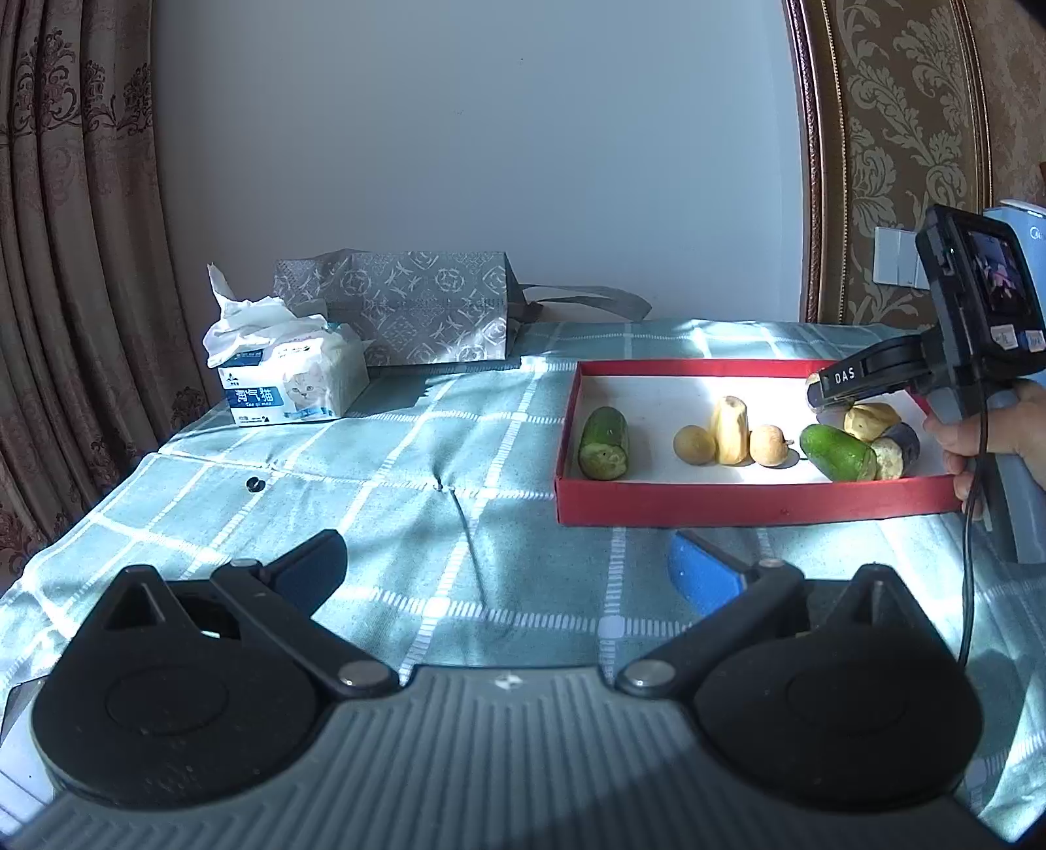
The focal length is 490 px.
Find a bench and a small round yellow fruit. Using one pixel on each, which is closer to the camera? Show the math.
Bench: at (458, 471), depth ≈ 35.3 cm
Small round yellow fruit: at (695, 445), depth ≈ 31.3 cm
Comparison: 31.3 < 35.3
Closer to the camera: small round yellow fruit
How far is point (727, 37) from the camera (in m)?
0.53
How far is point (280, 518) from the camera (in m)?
0.32
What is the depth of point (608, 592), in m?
0.24
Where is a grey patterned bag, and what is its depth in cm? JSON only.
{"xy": [419, 308], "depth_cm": 52.6}
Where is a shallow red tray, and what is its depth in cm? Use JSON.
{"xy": [720, 507], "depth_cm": 25.8}
